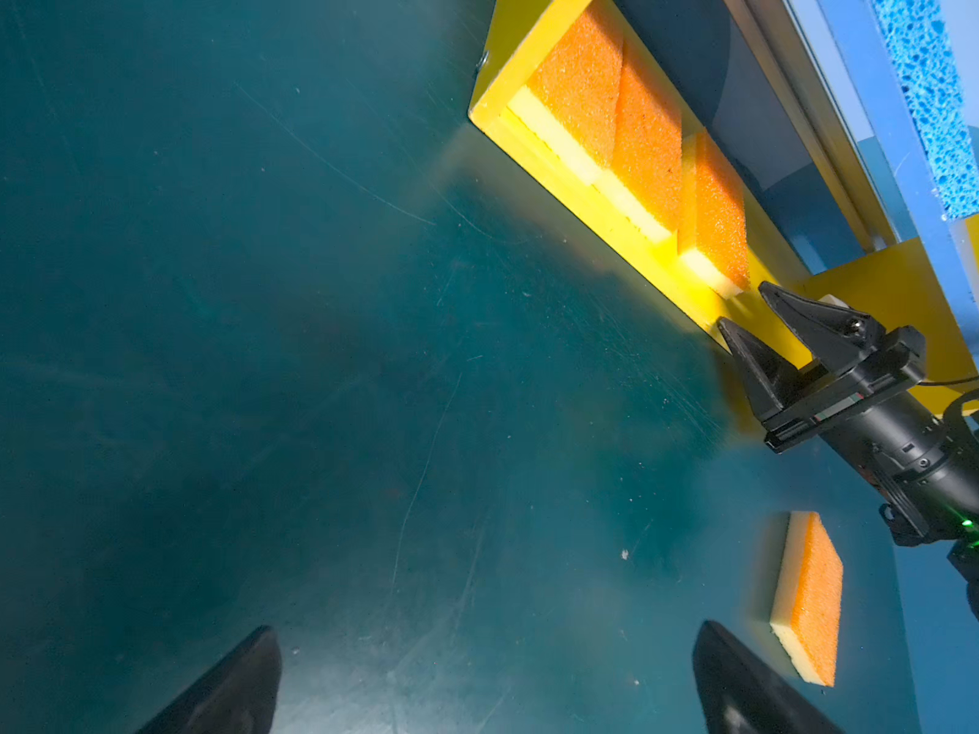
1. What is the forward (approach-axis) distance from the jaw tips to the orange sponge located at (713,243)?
25 cm
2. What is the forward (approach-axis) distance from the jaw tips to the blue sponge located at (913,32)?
14 cm
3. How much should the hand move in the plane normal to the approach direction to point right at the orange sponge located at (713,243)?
17 cm right; 5 cm up
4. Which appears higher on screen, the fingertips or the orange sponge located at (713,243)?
the orange sponge located at (713,243)
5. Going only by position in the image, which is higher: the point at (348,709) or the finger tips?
the finger tips
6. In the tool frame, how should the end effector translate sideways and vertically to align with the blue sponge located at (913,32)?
16 cm right; 13 cm up
